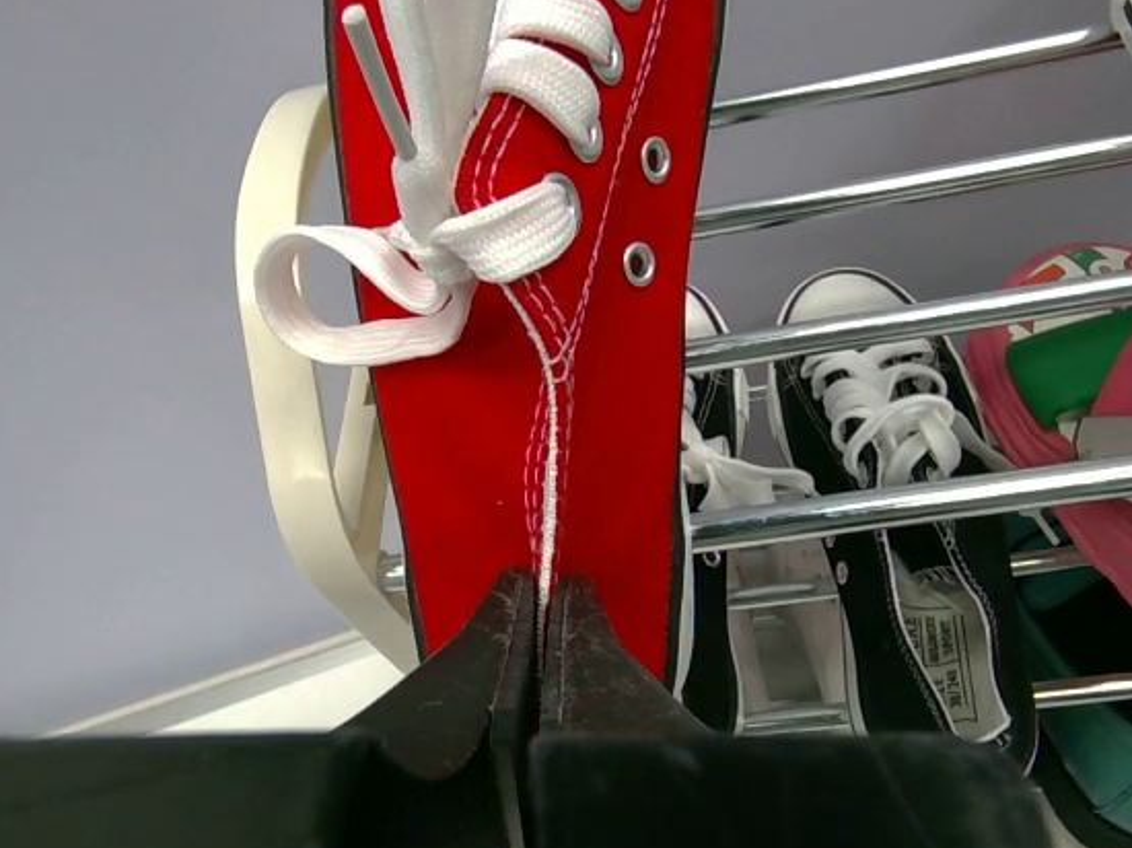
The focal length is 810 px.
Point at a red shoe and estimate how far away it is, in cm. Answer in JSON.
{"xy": [536, 256], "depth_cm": 13.5}
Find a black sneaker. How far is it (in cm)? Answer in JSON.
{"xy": [877, 416], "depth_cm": 29.0}
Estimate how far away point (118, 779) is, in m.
0.033
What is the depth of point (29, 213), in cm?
30.2
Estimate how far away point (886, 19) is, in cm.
31.9
